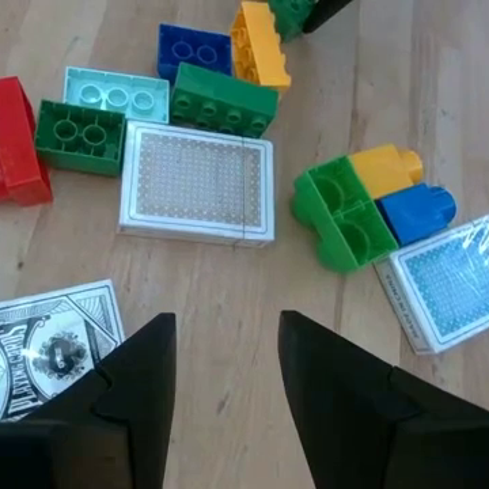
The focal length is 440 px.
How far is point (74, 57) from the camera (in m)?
0.28
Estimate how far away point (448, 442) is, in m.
0.05
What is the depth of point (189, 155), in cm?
26.1
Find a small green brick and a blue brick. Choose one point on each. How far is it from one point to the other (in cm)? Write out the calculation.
Small green brick: at (333, 204), depth ≈ 25.7 cm
Blue brick: at (200, 48), depth ≈ 28.1 cm
Difference in the image plane ≈ 12.8 cm
Depth difference = 28.1 − 25.7 = 2.4 cm
Distance = √(difference in the image plane² + depth difference²) = √(12.8² + 2.4²) = 13.0 cm
